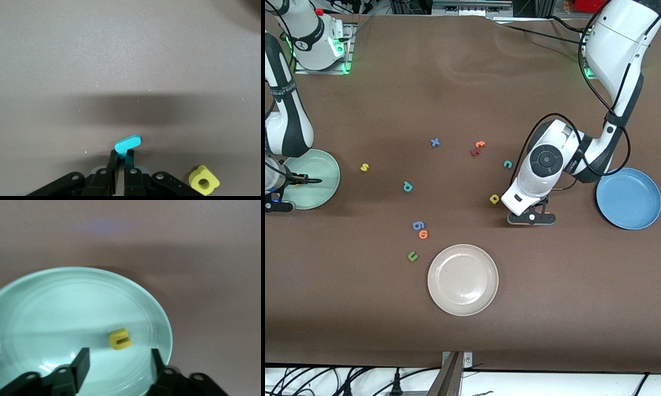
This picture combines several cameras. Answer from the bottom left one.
Relative to the hand, does the glossy green plate at (49, 306) fall on the left or right? Use a full sentence.
The glossy green plate at (49, 306) is positioned to the gripper's left.

camera image wise should i go up or down to be aiming at the glossy green plate at (49, 306)
Use a full sentence.
Aiming the end effector at the glossy green plate at (49, 306) requires, in the camera image, a move up.

